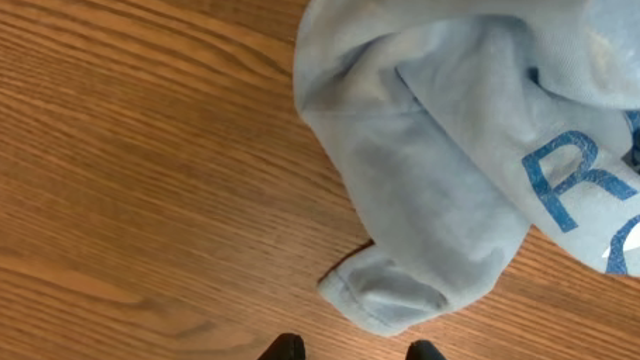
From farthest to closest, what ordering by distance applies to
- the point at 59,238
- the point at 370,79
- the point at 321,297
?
the point at 59,238 > the point at 321,297 > the point at 370,79

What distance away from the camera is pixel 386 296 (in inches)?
9.00

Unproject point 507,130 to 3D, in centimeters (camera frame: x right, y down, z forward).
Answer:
(7.1, -1.9, 16.9)

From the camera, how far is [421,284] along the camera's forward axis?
0.726 feet

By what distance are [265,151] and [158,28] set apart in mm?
72

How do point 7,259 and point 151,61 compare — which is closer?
point 151,61

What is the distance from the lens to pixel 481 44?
7.09 inches

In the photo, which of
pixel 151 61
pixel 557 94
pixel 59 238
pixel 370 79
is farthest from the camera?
pixel 59 238

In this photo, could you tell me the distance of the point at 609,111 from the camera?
0.530 feet

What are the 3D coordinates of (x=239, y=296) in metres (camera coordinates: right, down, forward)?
(-0.044, 0.064, 0.255)

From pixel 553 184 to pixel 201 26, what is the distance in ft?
0.528

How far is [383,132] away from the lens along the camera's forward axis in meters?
0.206

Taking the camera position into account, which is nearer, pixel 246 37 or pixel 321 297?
pixel 246 37

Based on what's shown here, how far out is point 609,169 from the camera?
0.147m

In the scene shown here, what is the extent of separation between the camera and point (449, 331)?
9.21 inches

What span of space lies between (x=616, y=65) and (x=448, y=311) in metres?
0.131

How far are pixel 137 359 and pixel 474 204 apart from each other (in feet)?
0.740

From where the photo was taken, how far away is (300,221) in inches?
9.12

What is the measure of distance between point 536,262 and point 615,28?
110 millimetres

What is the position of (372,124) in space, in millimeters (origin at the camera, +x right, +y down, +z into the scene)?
(24, -25, 206)

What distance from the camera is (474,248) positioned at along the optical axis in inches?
8.14

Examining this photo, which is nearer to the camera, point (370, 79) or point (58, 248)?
point (370, 79)

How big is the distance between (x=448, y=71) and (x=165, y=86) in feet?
0.428
